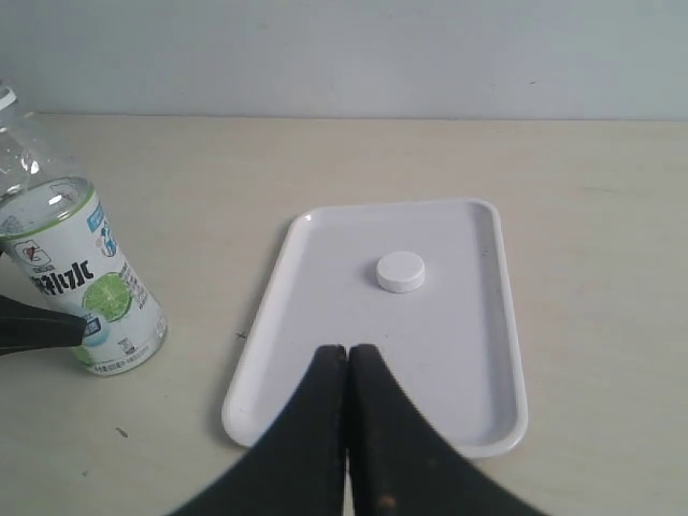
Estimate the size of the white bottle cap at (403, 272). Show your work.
Real size ≈ 3.9 cm
Edges: (377, 272), (425, 272)
Size in pixels = 425 − 377 = 48 px
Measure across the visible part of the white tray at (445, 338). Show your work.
Real size ≈ 19.8 cm
Edges: (252, 328), (515, 328)
Size in pixels = 515 − 252 = 263 px
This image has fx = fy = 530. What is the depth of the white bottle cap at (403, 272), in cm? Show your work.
Depth = focal length × real size ÷ size in pixels = 530 × 3.9 ÷ 48 = 43.1 cm
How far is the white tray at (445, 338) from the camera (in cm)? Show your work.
Depth = focal length × real size ÷ size in pixels = 530 × 19.8 ÷ 263 = 39.9 cm
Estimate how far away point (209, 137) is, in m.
0.740
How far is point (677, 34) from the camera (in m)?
0.522
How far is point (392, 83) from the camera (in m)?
0.663
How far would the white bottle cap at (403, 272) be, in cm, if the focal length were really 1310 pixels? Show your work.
Depth = focal length × real size ÷ size in pixels = 1310 × 3.9 ÷ 48 = 106.4 cm
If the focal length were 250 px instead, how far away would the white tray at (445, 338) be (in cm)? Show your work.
Depth = focal length × real size ÷ size in pixels = 250 × 19.8 ÷ 263 = 18.8 cm
